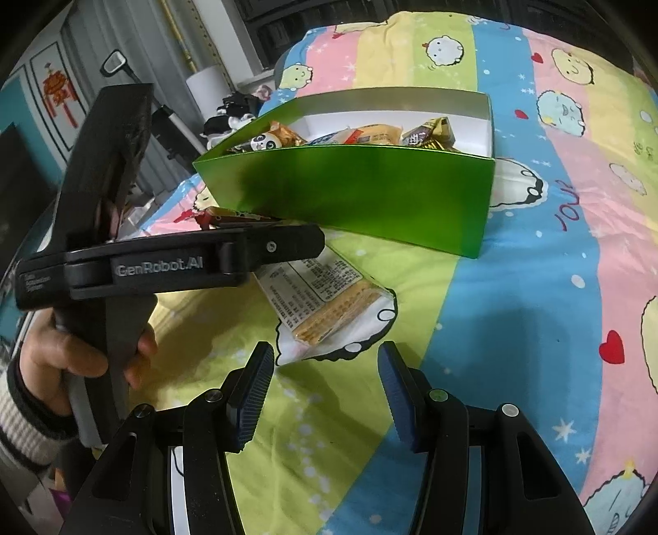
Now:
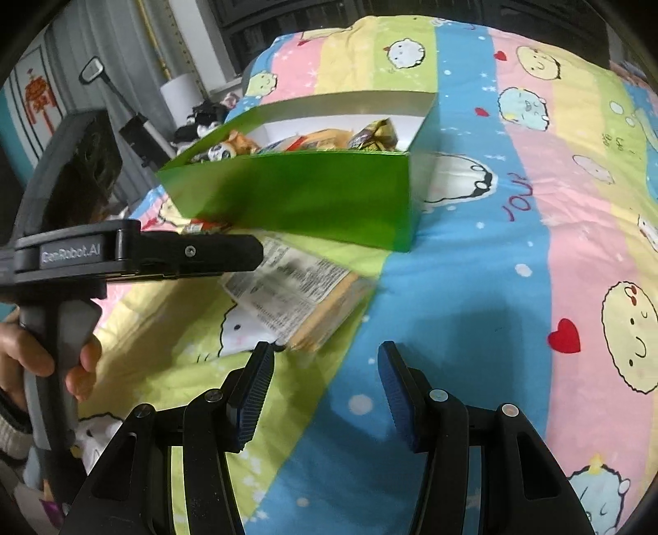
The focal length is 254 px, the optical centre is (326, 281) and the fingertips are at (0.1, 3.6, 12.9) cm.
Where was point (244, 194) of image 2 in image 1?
[292, 187]
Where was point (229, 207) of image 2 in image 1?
[274, 199]
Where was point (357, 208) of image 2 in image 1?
[420, 208]
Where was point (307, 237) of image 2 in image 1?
[364, 236]
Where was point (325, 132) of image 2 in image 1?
[376, 127]
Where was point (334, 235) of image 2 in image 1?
[396, 235]
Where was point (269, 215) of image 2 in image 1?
[320, 210]
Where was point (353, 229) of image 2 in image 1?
[414, 230]
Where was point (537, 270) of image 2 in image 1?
[589, 281]
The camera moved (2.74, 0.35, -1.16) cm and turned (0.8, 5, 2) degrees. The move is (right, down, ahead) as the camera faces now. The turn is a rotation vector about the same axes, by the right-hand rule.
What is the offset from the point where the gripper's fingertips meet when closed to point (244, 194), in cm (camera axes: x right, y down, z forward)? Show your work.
Match in image 1: (292, 187)
Lens distortion: too large to triangulate
Depth ≈ 18.2 cm
Right of the camera ≈ -6.4 cm
Down from the camera ≈ -6.8 cm
Offset = (right, down, depth) − fingertips = (-6.4, -6.8, 18.2) − (0.1, 3.6, 12.9) = (-6.5, -10.4, 5.3) cm
Is that point where the fingertips would close? no
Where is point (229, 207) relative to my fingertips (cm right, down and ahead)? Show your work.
Match in image 1: (274, 199)
Lens distortion: too large to triangulate
Depth ≈ 20.6 cm
Right of the camera ≈ -8.6 cm
Down from the camera ≈ -6.6 cm
Offset = (right, down, depth) − fingertips = (-8.6, -6.6, 20.6) − (0.1, 3.6, 12.9) = (-8.7, -10.2, 7.7) cm
Is that point where the fingertips would close? no
